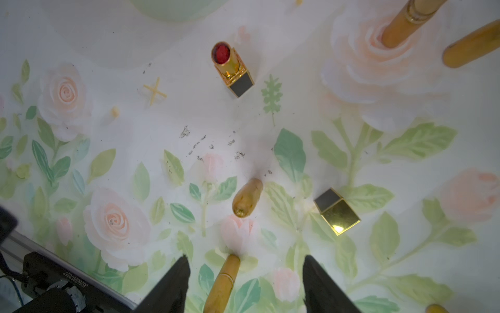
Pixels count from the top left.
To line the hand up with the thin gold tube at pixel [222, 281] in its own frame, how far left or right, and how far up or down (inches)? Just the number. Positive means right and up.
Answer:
[-1, -3]
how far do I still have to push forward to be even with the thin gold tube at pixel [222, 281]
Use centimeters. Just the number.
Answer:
4
